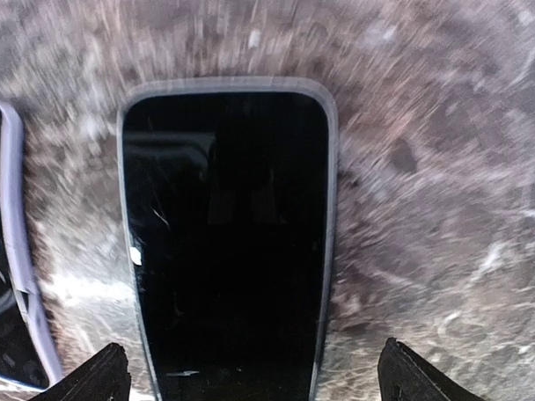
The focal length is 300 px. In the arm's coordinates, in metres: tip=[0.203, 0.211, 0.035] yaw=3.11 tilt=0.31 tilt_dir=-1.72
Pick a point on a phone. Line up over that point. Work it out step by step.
Phone: at (18, 353)
Where the gripper would land: (253, 336)
Offset right in the picture ≈ -0.124 m
Offset up in the picture ≈ -0.025 m
Picture right, in the arm's axes = (cos(yaw), sin(yaw)) = (cos(3.11), sin(3.11)) = (-1.000, 0.032)
Picture up, in the arm's axes = (-sin(yaw), cos(yaw)) = (-0.032, -1.000)
Move = offset right * picture right + offset up * picture up = -0.124 * (-1.000, 0.032) + (-0.025) * (-0.032, -1.000) = (0.125, 0.021) m
Goal = tip + move = (0.203, 0.211) + (0.125, 0.021) = (0.328, 0.232) m
Distance to move = sqrt(0.125^2 + 0.021^2) = 0.127 m
Already lined up (within 0.02 m)? 0.127 >= 0.02, so no
